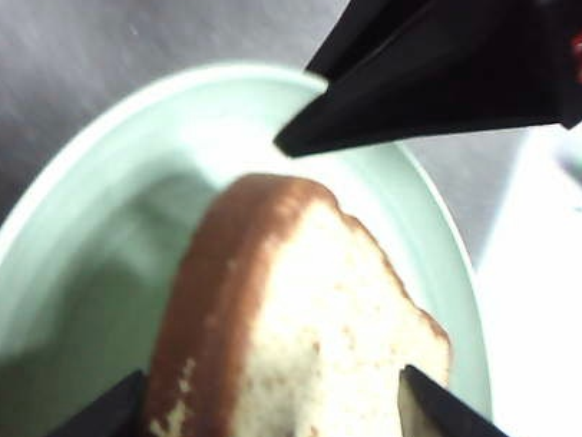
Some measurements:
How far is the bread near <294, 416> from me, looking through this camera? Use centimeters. 11.2
